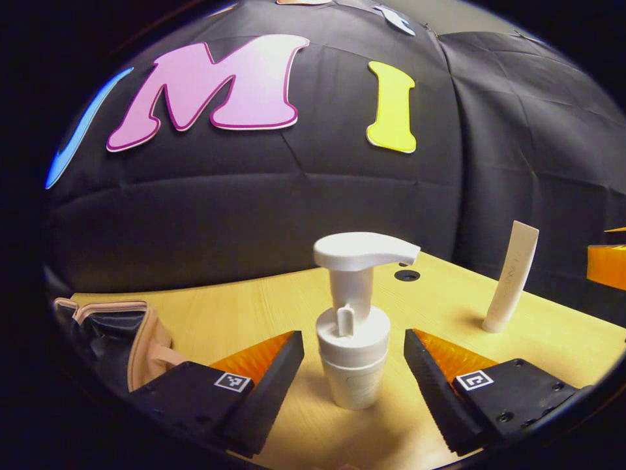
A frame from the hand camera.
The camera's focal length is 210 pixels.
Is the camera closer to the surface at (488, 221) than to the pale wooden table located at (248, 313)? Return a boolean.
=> false
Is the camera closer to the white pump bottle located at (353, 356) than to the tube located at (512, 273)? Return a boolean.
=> true
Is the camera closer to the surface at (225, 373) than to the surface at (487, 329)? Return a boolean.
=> true
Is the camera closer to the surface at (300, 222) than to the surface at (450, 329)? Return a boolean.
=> false
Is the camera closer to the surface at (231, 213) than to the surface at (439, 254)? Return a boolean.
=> true
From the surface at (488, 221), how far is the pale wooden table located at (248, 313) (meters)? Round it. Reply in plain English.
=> Close to 0.73 m.
